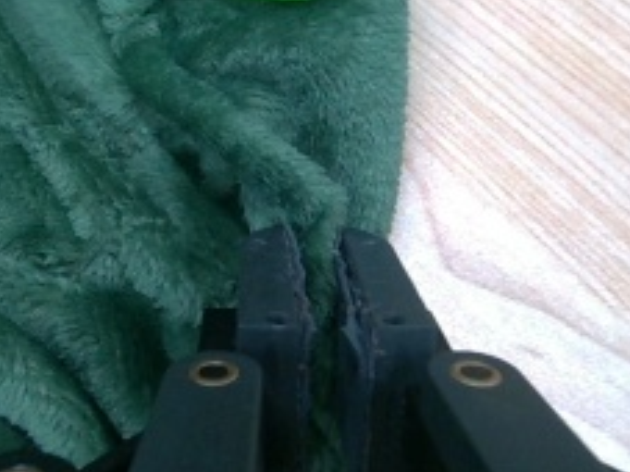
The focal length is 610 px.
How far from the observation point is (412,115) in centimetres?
12.6

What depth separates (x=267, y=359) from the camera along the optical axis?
7.4 cm

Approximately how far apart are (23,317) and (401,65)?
0.237 feet

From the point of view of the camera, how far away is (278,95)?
104mm

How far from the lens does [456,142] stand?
0.408 ft

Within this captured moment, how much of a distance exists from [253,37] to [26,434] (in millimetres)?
74

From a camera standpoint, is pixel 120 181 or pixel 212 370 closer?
pixel 212 370

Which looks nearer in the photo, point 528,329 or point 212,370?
point 212,370

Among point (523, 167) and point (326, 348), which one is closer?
point (326, 348)

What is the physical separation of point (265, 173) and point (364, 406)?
0.039 meters

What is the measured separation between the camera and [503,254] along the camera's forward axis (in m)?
0.117

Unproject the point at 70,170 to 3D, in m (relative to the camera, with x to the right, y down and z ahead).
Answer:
(-0.040, -0.011, 0.096)

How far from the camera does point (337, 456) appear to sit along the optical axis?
86 millimetres

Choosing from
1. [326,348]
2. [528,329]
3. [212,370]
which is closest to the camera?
[212,370]

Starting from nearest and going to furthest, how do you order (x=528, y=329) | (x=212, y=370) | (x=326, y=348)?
(x=212, y=370), (x=326, y=348), (x=528, y=329)

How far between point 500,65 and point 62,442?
0.109 metres

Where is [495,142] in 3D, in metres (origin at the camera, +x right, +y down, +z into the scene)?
(0.036, -0.019, 0.124)

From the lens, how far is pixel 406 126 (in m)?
0.122

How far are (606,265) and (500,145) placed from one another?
3.0 centimetres

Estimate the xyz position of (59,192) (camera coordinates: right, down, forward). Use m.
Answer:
(-0.042, -0.007, 0.095)

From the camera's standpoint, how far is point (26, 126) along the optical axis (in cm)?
10.0

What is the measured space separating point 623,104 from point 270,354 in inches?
3.67

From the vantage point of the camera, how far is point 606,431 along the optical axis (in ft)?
0.351
